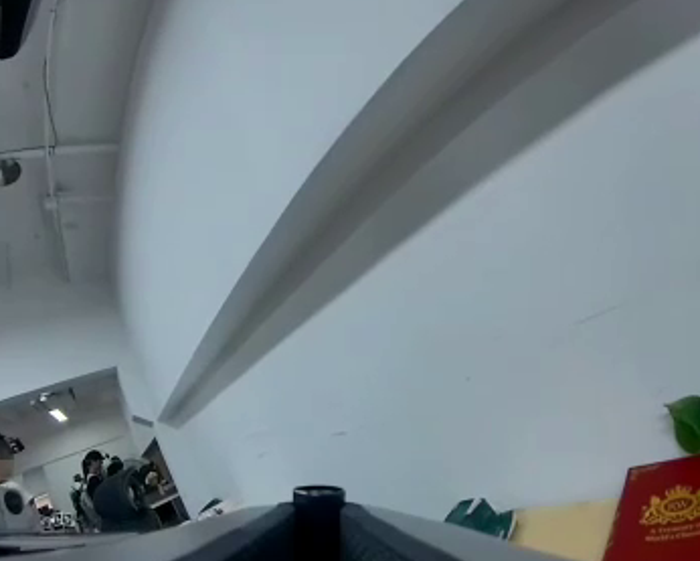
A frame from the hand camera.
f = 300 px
The camera is separated from the spot at pixel x=429, y=229 by 60.3 cm.
From the lens, the spot at pixel x=326, y=227 is about 78.2 cm away.
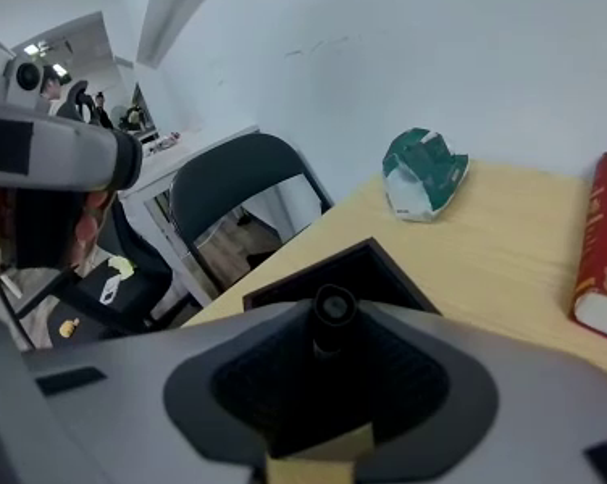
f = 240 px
The camera is separated from the spot at pixel x=399, y=115 by 43.3 cm.
From the lens, the pen holder near x=346, y=265 is about 15.1 cm away.
